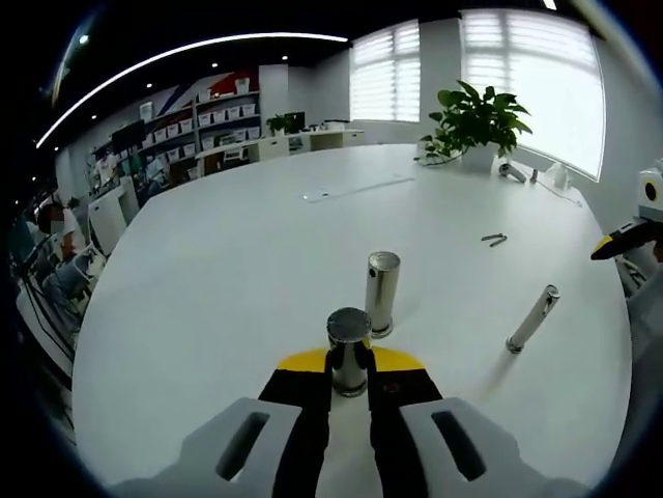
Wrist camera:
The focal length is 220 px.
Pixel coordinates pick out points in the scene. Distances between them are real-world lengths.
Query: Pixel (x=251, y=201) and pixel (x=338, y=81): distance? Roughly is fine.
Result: The distance is about 4553 mm.
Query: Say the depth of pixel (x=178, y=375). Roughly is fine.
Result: It's roughly 113 mm from the lens.
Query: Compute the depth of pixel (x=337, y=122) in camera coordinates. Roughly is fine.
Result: Roughly 3279 mm from the viewpoint.
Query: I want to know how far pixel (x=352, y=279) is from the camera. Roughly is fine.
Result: 210 mm, roughly.
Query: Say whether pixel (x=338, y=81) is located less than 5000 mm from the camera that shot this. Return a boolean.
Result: True
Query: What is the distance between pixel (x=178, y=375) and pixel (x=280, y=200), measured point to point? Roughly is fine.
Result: 341 mm
